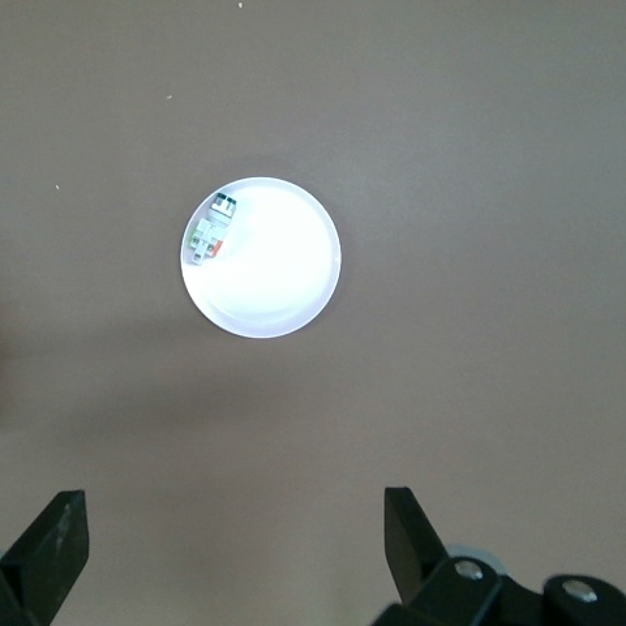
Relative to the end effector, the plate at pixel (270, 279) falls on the right.
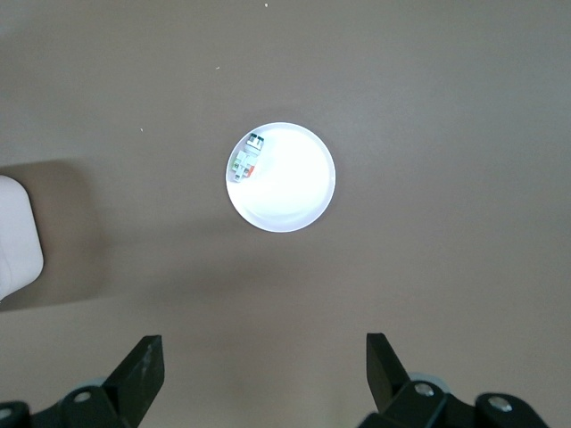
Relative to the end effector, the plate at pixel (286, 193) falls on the right.
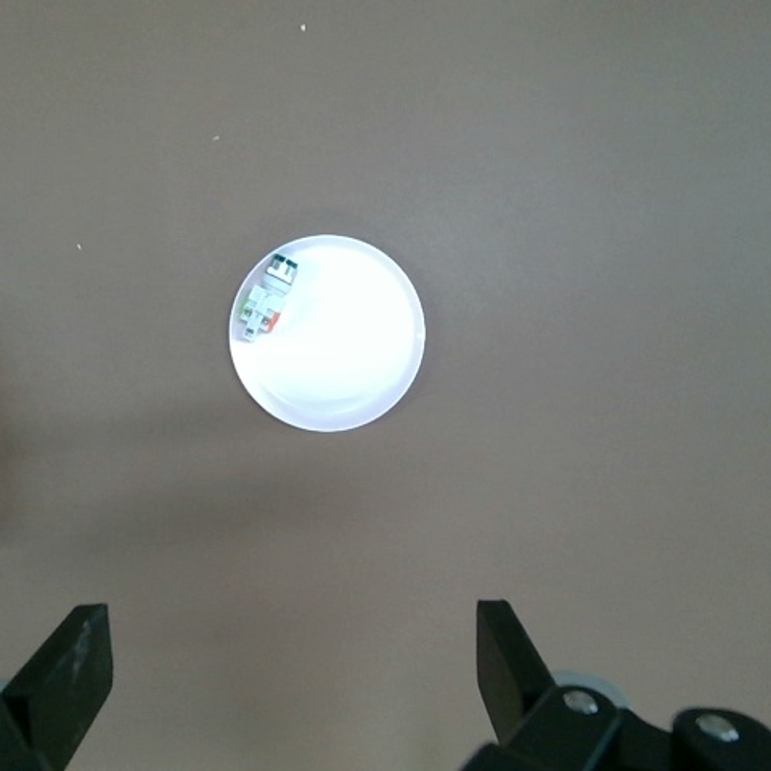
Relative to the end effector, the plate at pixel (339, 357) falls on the right.
